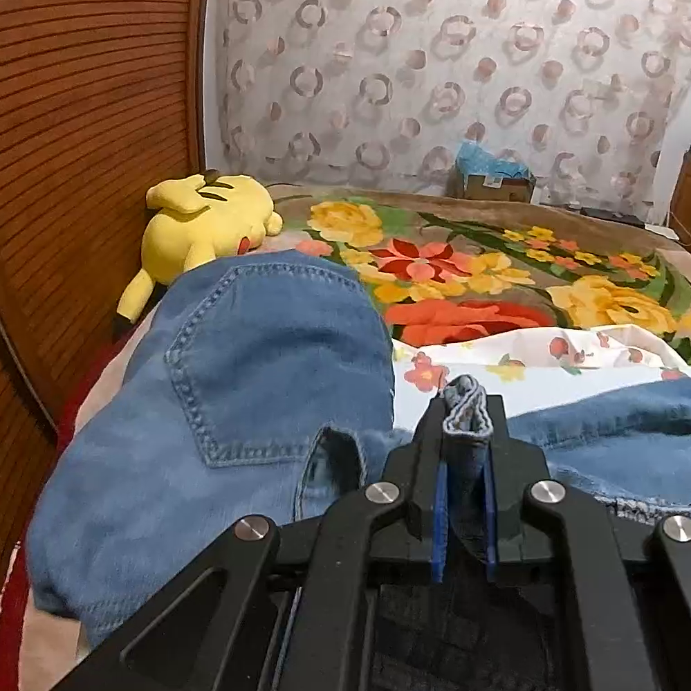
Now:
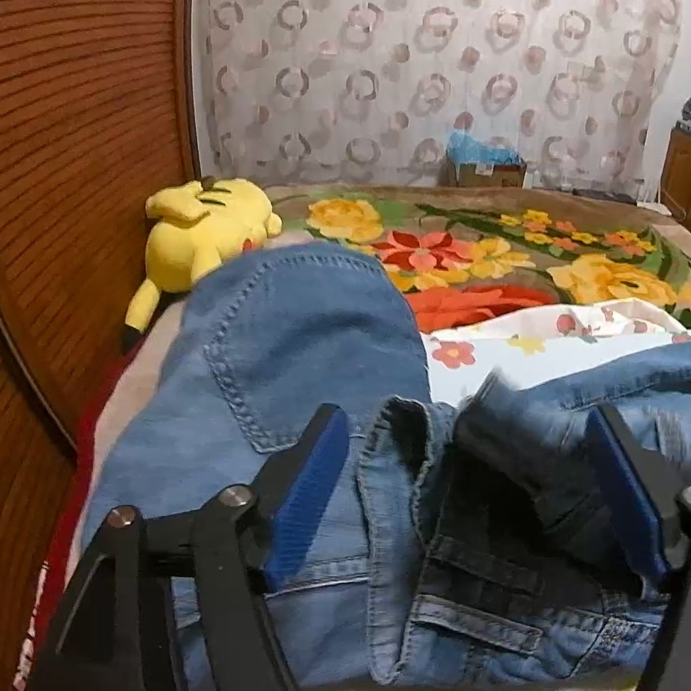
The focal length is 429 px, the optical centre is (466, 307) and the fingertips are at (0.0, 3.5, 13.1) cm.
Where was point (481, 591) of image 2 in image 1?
[412, 644]
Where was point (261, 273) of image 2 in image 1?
[231, 280]
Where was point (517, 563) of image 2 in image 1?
[459, 613]
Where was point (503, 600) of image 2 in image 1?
[437, 654]
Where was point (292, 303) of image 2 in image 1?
[258, 314]
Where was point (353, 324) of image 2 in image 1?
[320, 339]
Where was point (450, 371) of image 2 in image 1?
[421, 394]
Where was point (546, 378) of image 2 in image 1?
[521, 411]
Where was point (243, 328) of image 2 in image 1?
[206, 335]
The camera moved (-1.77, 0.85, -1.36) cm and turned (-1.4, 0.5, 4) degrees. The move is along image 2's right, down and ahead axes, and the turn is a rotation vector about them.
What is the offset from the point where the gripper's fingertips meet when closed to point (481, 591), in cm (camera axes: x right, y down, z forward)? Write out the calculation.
Same point in image 1: (412, 644)
Lens distortion: too large to triangulate
Estimated depth: about 14.1 cm
Right of the camera: about 0.6 cm
Down from the camera: about 11.1 cm
Offset = (right, down, depth) - fingertips = (0.6, 11.1, 14.1) - (0.0, 3.5, 13.1) = (0.6, 7.6, 1.0) cm
Between the fingers? no
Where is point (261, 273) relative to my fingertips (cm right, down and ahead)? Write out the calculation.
Same point in image 1: (231, 280)
Lens distortion: too large to triangulate
Estimated depth: about 24.5 cm
Right of the camera: about -12.7 cm
Down from the camera: about -2.1 cm
Offset = (right, down, depth) - fingertips = (-12.7, -2.1, 24.5) - (0.0, 3.5, 13.1) = (-12.7, -5.6, 11.4) cm
Between the fingers? no
